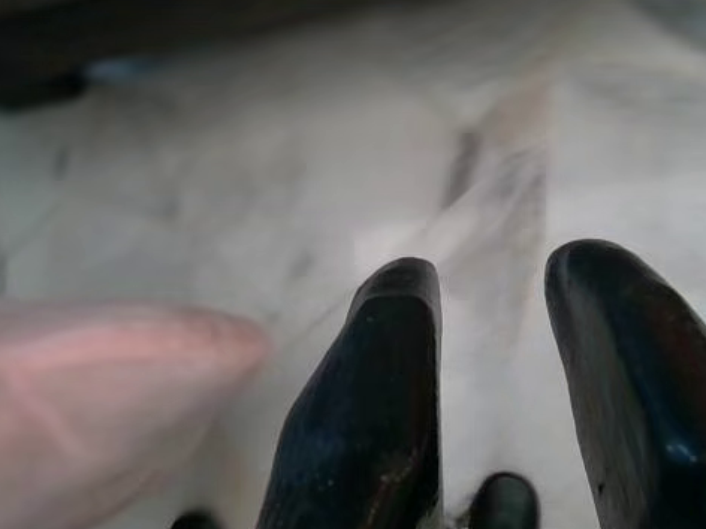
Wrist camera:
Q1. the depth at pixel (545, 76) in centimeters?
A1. 80.7 centimeters

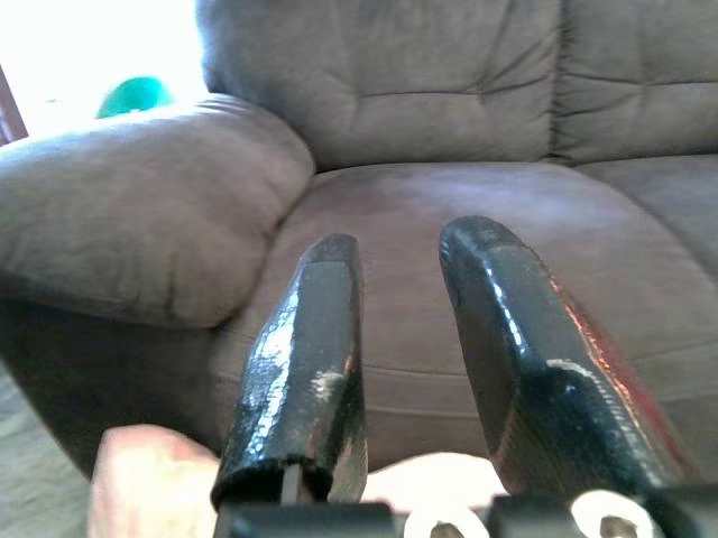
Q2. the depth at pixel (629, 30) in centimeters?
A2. 82.2 centimeters

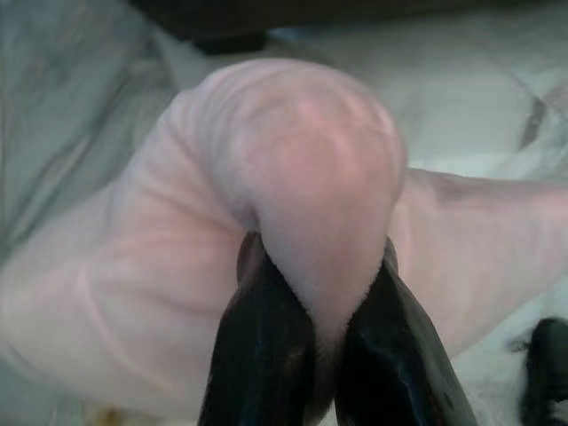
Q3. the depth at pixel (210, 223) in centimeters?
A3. 11.3 centimeters

